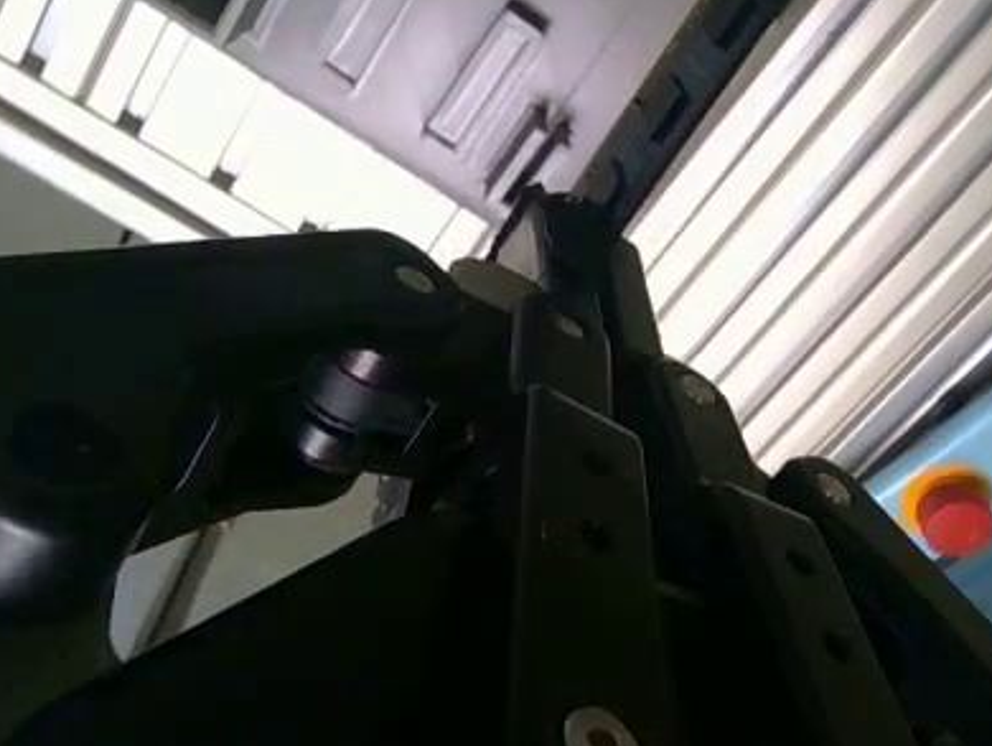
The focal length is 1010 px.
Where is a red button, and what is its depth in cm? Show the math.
Location: (957, 515)
Edges: (944, 484), (968, 556)
Size in pixels = √((968 - 944)² + (556 - 484)²) = 76 px
Physical size ≈ 3.1 cm
Distance = focal length × physical size / size in pixels = 1010 × 3.1 / 76 = 41.2 cm
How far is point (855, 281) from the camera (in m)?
0.410
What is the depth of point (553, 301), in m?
0.125
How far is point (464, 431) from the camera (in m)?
0.113
